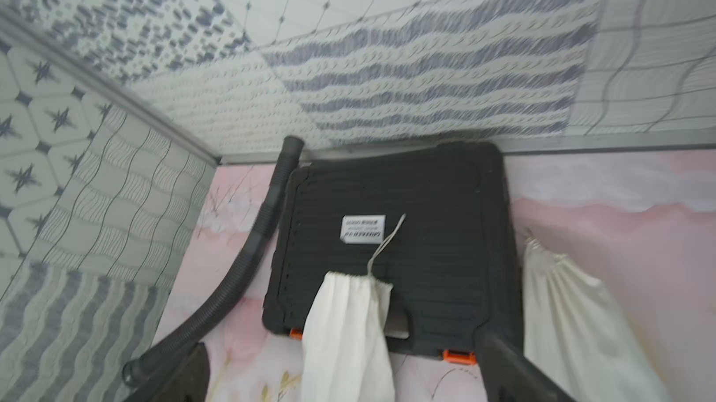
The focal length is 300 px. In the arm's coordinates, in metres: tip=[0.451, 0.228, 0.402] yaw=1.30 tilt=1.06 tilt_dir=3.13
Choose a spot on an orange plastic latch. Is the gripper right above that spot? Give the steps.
Orange plastic latch: at (458, 358)
Spot straight below the gripper: (460, 373)
Offset right in the picture ≈ 0.005 m
Offset up in the picture ≈ 0.014 m
Picture right, in the arm's axes = (cos(yaw), sin(yaw)) = (cos(1.30), sin(1.30)) = (0.267, 0.964)
Picture up, in the arm's axes = (-sin(yaw), cos(yaw)) = (-0.964, 0.267)
Move = offset right × picture right + offset up × picture up = 0.005 × (0.267, 0.964) + 0.014 × (-0.964, 0.267) = (-0.012, 0.009) m
New position = tip + move = (0.451, 0.228) + (-0.012, 0.009) = (0.439, 0.237) m
Distance to move = √((-0.012)² + 0.009²) = 0.015 m
Lined up (within 0.02 m)? 0.015 < 0.02, so yes
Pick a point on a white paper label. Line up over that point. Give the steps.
White paper label: at (361, 230)
Spot straight below the gripper: (460, 373)
Offset right in the picture ≈ -0.105 m
Offset up in the picture ≈ 0.175 m
Picture right, in the arm's axes = (cos(yaw), sin(yaw)) = (cos(1.30), sin(1.30)) = (0.267, 0.964)
Picture up, in the arm's axes = (-sin(yaw), cos(yaw)) = (-0.964, 0.267)
Move = offset right × picture right + offset up × picture up = -0.105 × (0.267, 0.964) + 0.175 × (-0.964, 0.267) = (-0.197, -0.054) m
New position = tip + move = (0.451, 0.228) + (-0.197, -0.054) = (0.254, 0.174) m
Distance to move = √((-0.197)² + (-0.054)²) = 0.204 m
Lined up to begin with (within 0.02 m)? 0.204 ≥ 0.02, so no
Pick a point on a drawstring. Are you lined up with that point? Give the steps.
Drawstring: at (388, 239)
Spot straight below the gripper: (460, 373)
Offset right in the picture ≈ -0.062 m
Offset up in the picture ≈ 0.154 m
Picture right, in the arm's axes = (cos(yaw), sin(yaw)) = (cos(1.30), sin(1.30)) = (0.267, 0.964)
Picture up, in the arm's axes = (-sin(yaw), cos(yaw)) = (-0.964, 0.267)
Move = offset right × picture right + offset up × picture up = -0.062 × (0.267, 0.964) + 0.154 × (-0.964, 0.267) = (-0.165, -0.019) m
New position = tip + move = (0.451, 0.228) + (-0.165, -0.019) = (0.286, 0.209) m
Distance to move = √((-0.165)² + (-0.019)²) = 0.166 m
Lined up (within 0.02 m)? 0.166 ≥ 0.02, so no
